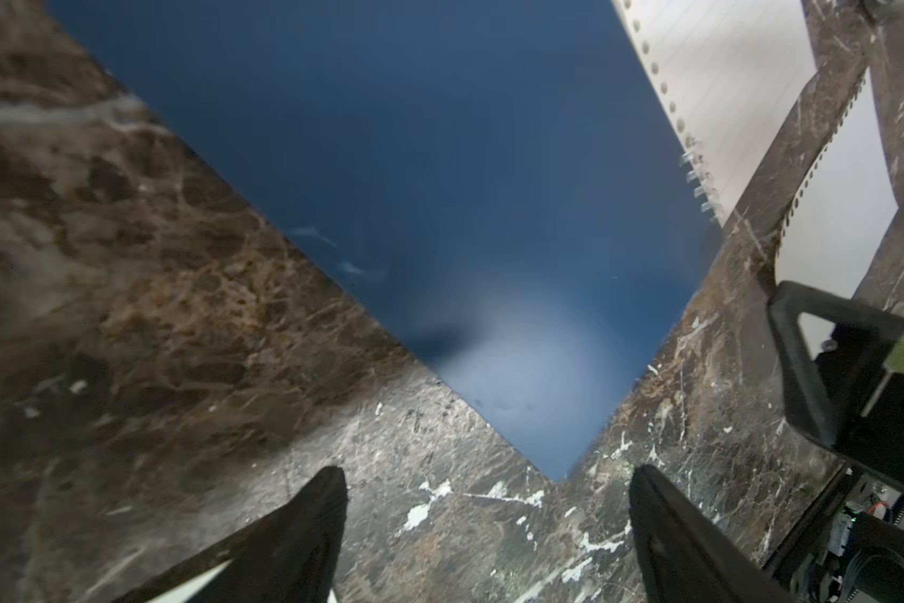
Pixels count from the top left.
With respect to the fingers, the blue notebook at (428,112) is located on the left.
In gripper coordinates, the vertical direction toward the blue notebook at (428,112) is up.
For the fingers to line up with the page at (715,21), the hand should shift 0.122 meters right.
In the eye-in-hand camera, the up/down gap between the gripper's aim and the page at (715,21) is 0.118 meters up.
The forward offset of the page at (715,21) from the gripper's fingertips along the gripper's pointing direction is 0.166 meters.
